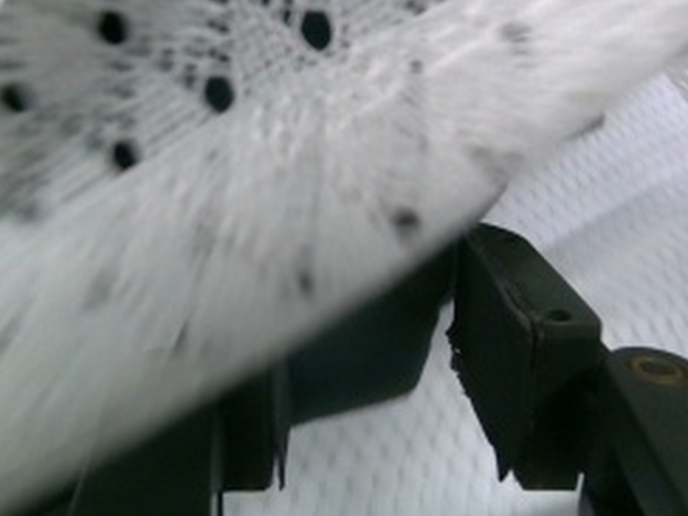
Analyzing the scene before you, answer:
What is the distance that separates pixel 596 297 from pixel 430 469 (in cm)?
7.6

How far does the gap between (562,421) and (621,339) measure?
12.6 centimetres

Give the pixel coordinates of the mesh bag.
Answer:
(212,108)

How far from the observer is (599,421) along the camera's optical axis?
2.82 inches

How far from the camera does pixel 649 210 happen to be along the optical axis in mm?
211

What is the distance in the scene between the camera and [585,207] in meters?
0.201

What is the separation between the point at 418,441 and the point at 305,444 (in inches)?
1.18

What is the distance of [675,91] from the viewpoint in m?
0.232

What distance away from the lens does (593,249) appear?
0.196 metres

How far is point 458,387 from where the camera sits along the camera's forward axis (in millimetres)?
167

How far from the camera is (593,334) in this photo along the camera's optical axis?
7.3 cm

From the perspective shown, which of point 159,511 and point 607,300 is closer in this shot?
point 159,511

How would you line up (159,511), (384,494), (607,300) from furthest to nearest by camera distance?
(607,300)
(384,494)
(159,511)

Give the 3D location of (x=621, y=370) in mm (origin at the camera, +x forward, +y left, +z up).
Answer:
(71, -31, -13)

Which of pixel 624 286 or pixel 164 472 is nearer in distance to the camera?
pixel 164 472

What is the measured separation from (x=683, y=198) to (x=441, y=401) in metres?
0.122

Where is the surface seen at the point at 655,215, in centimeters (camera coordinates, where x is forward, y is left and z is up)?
(21.0, -10.5, 1.4)

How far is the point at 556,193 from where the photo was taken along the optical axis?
0.651 feet
